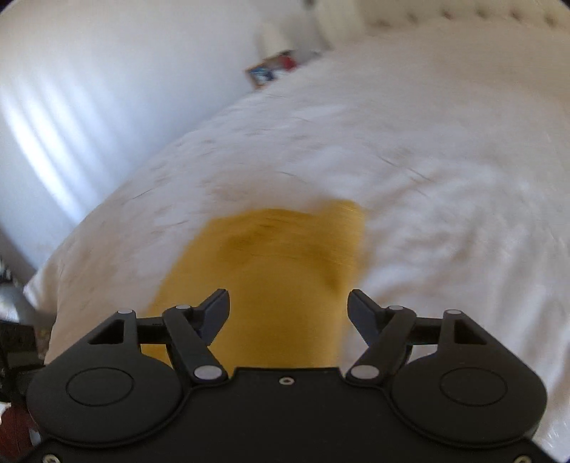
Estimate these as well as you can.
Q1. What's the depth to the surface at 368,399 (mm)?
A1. 45

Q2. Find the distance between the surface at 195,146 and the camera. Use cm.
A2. 68.6

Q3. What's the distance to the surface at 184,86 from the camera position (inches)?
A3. 50.3

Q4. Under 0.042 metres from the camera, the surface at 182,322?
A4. No

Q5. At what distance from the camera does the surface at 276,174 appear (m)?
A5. 0.397

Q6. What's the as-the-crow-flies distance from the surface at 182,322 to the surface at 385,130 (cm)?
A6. 39.9

